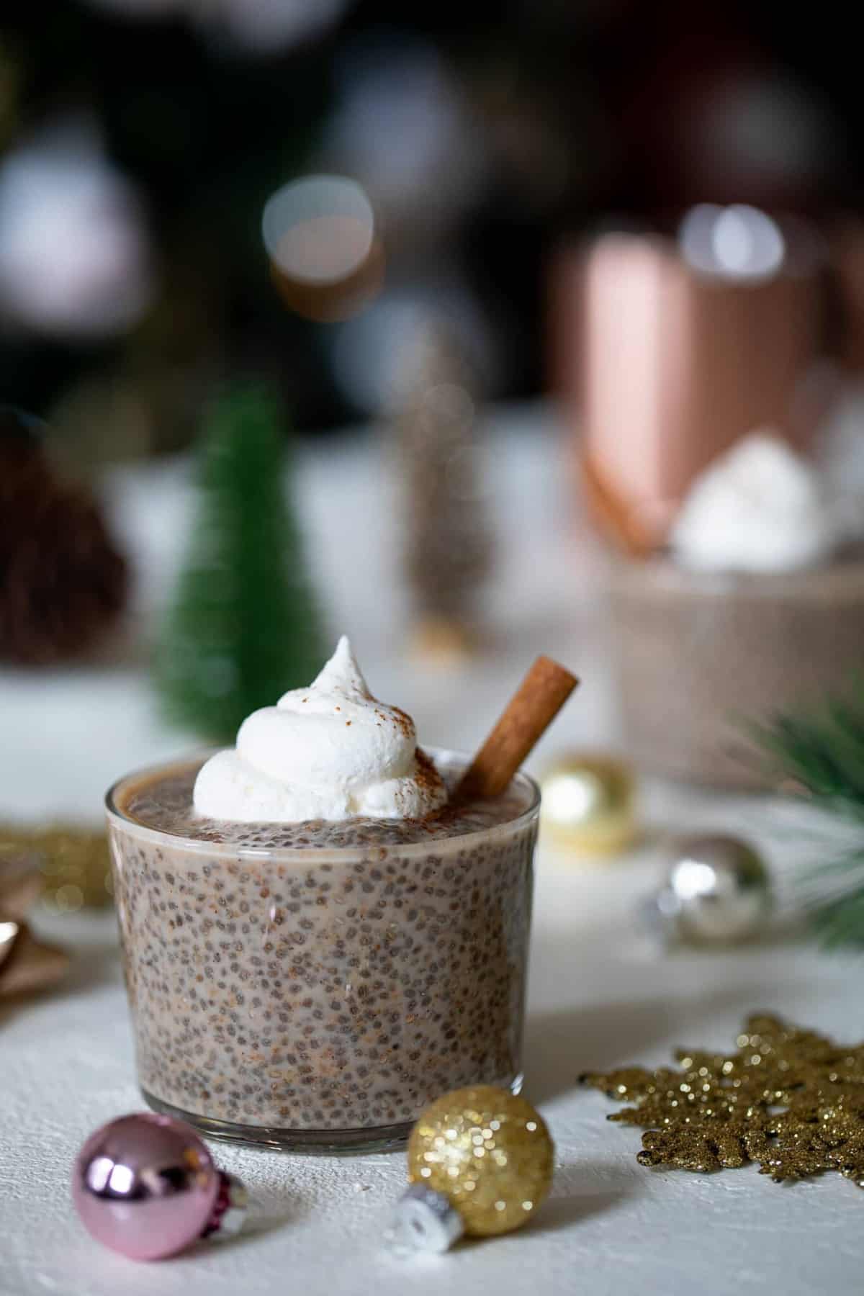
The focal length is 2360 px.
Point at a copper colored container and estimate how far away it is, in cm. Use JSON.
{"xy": [675, 371], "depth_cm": 86.9}
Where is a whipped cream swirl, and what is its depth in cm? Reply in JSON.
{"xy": [322, 757], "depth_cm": 44.5}
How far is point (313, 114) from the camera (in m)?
1.219
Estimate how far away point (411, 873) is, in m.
0.437
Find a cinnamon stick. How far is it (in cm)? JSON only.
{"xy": [517, 729], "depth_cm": 48.6}
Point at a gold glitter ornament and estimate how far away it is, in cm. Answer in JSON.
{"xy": [483, 1158], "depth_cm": 41.7}
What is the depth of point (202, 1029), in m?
0.447
